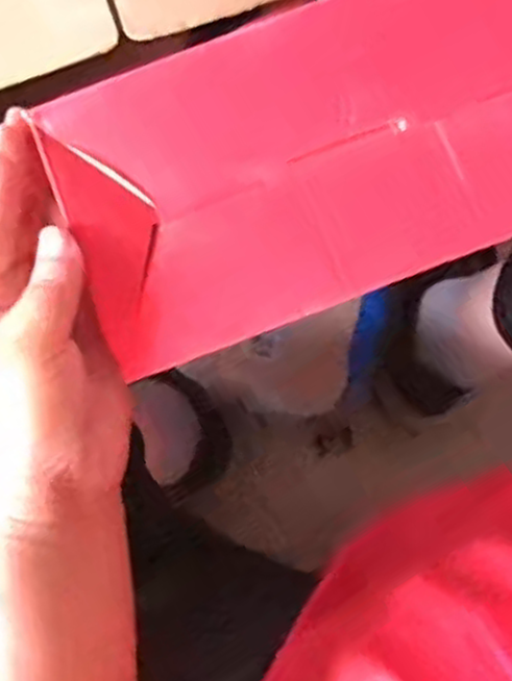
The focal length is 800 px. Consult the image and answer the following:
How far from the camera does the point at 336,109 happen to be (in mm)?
346

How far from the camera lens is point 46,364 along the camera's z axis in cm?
32.0

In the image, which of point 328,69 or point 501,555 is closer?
point 328,69

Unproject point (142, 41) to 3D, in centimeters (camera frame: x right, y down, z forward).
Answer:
(-7.2, -19.0, 49.2)

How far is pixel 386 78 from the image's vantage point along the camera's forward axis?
34.4 centimetres

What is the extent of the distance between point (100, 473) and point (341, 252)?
0.450ft

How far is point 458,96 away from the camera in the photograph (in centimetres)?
34.5

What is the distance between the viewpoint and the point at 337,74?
343 millimetres

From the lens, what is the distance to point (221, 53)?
13.38 inches

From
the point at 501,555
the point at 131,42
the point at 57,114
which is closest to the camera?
the point at 57,114

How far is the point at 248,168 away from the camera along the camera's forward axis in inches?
13.67

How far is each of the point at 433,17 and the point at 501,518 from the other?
263 mm

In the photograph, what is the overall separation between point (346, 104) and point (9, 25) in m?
0.257

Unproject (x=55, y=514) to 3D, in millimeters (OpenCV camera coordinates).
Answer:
(-78, 67, 321)

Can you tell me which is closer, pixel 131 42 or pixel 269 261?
pixel 269 261

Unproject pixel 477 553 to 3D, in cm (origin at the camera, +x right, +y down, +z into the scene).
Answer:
(10.9, 10.3, 40.4)

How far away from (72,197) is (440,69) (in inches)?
6.73

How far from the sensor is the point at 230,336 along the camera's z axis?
34.6 cm

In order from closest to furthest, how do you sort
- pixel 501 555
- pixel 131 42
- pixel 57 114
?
pixel 57 114
pixel 501 555
pixel 131 42

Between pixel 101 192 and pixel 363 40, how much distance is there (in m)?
0.133

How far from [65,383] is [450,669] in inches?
7.29

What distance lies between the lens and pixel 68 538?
1.060 feet
